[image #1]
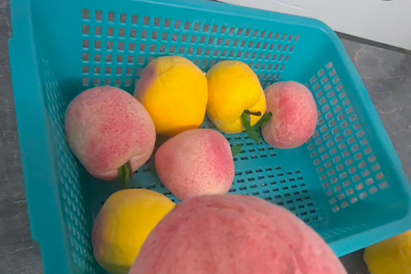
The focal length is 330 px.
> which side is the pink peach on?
Left.
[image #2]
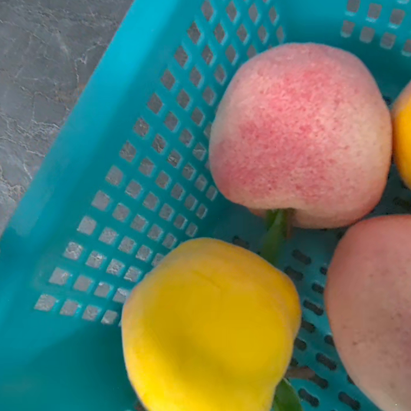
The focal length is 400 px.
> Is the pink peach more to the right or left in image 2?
Right.
